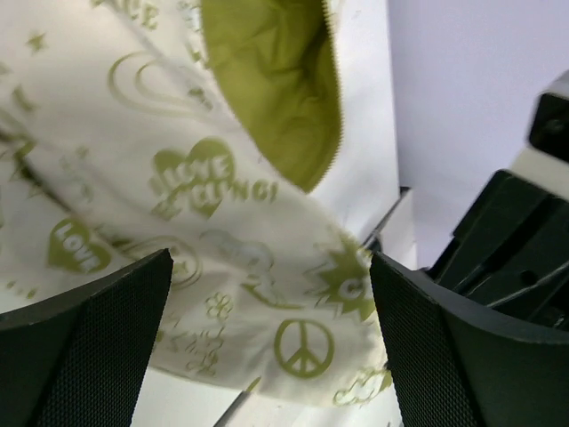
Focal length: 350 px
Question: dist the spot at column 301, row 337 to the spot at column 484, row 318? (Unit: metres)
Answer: 0.094 m

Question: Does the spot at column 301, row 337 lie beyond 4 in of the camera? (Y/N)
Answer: Y

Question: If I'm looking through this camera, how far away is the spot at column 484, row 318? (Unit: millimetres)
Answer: 80 mm

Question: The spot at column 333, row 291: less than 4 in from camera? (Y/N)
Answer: N

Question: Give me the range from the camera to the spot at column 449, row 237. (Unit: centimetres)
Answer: 73.7 cm

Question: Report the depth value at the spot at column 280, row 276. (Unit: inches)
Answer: 6.4 in

